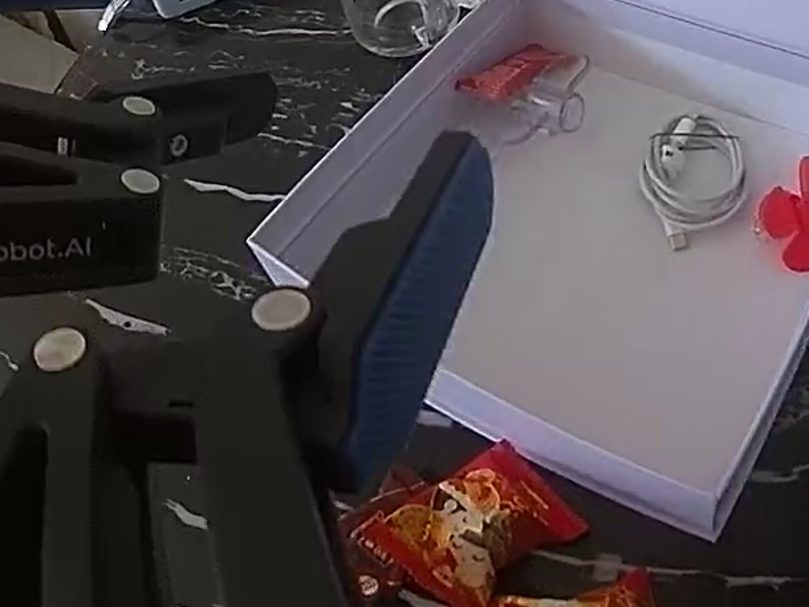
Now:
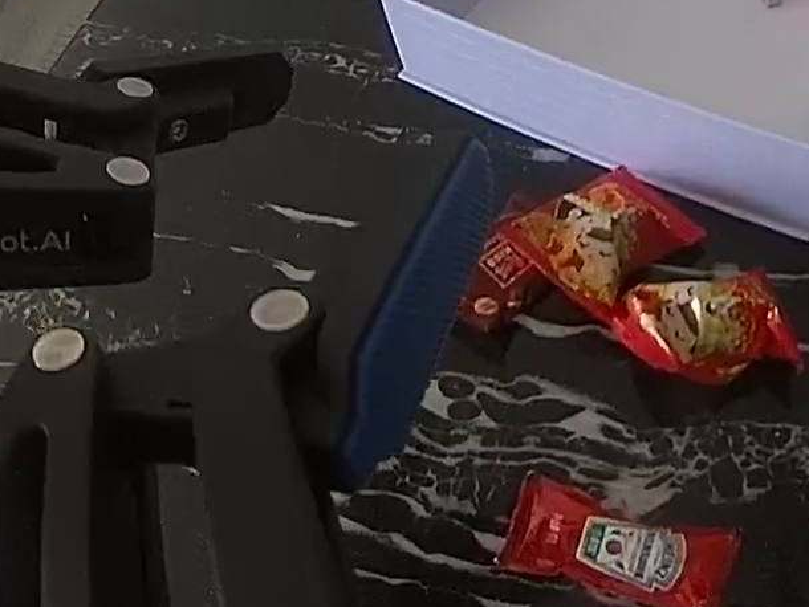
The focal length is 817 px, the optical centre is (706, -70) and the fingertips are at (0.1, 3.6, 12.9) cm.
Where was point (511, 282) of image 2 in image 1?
[388, 566]
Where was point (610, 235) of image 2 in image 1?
[483, 540]
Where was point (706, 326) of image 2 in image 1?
out of view
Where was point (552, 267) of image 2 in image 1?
[425, 565]
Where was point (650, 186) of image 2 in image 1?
[534, 466]
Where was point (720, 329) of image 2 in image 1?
out of view
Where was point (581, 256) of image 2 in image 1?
[455, 556]
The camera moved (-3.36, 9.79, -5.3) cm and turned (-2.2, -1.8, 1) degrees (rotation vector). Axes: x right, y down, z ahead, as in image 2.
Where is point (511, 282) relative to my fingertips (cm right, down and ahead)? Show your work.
Match in image 1: (388, 566)
Lens distortion: too large to triangulate
Depth by eye ≈ 28.9 cm
Right of the camera ≈ -7.5 cm
Down from the camera ≈ 13.6 cm
Offset = (right, down, depth) - fingertips = (-7.5, 13.6, 28.9) - (0.1, 3.6, 12.9) = (-7.6, 10.0, 16.0) cm
Between the fingers? no
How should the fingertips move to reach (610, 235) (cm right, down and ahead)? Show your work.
Match in image 1: (483, 540)
Lens distortion: too large to triangulate
Depth by eye ≈ 28.9 cm
Right of the camera ≈ -3.6 cm
Down from the camera ≈ 11.4 cm
Offset = (right, down, depth) - fingertips = (-3.6, 11.4, 28.9) - (0.1, 3.6, 12.9) = (-3.7, 7.8, 16.0) cm
Between the fingers? no
